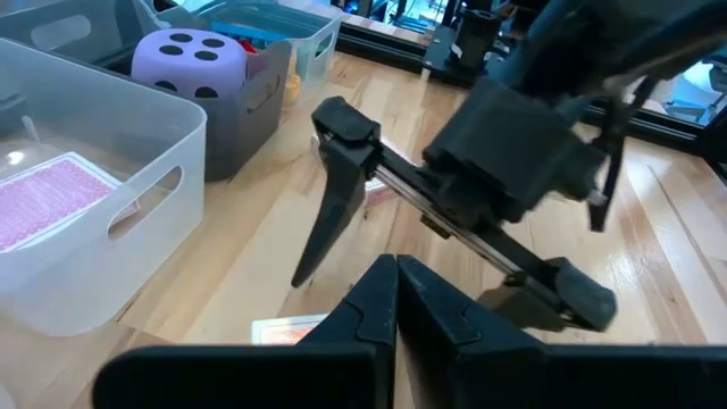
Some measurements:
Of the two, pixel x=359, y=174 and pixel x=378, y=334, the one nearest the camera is pixel x=378, y=334.
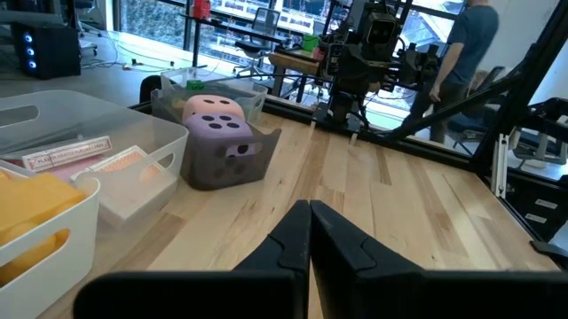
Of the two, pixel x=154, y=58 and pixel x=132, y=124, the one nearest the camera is pixel x=132, y=124.
